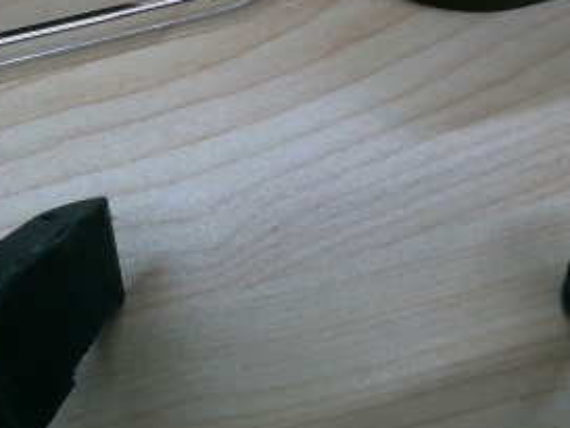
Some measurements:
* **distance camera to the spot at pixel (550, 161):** 4.3 inches.
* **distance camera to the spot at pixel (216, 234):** 4.1 inches.
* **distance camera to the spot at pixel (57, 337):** 2.7 inches.
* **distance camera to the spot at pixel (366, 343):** 3.7 inches.
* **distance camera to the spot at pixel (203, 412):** 3.6 inches.
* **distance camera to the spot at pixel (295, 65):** 4.9 inches.
